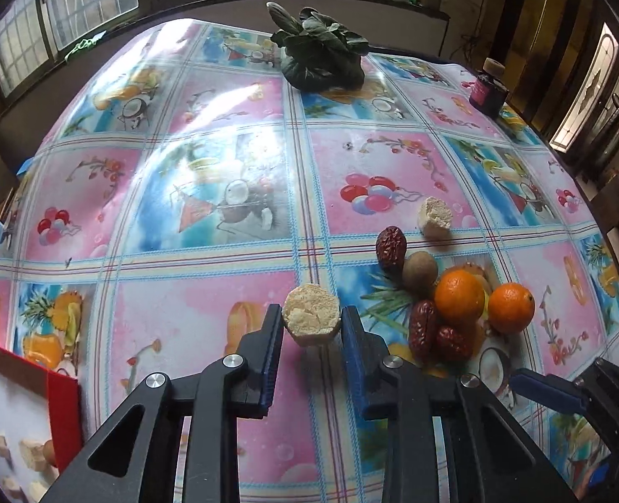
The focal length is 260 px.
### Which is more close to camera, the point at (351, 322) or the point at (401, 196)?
point at (351, 322)

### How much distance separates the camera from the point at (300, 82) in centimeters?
26.9

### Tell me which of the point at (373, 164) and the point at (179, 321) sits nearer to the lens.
point at (179, 321)

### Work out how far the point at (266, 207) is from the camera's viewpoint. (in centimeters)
17.7

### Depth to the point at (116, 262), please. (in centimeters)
15.3

